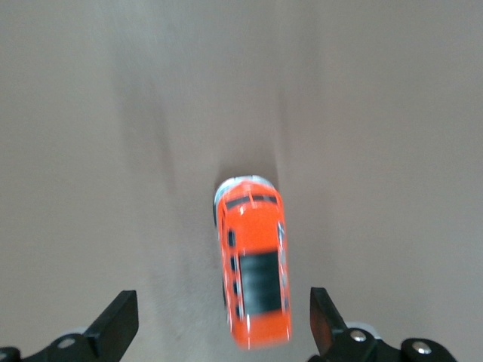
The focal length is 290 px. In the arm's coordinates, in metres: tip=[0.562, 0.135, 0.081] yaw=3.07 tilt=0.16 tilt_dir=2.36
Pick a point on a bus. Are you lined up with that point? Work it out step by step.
Bus: at (255, 275)
Where the gripper would land: (222, 262)
Offset right in the image: about 0.021 m
Offset up in the image: about -0.004 m
Image right, in the arm's axes = (cos(yaw), sin(yaw)) = (cos(3.07), sin(3.07)) = (-0.997, 0.072)
Image up, in the arm's axes = (-sin(yaw), cos(yaw)) = (-0.072, -0.997)
Move = offset right * image right + offset up * image up = 0.021 * (-0.997, 0.072) + (-0.004) * (-0.072, -0.997) = (-0.021, 0.005) m
Target = tip + move = (0.562, 0.135) + (-0.021, 0.005) = (0.541, 0.140) m
Distance to move = sqrt((-0.021)^2 + 0.005^2) = 0.022 m
Lined up (within 0.02 m)? 0.022 >= 0.02, so no
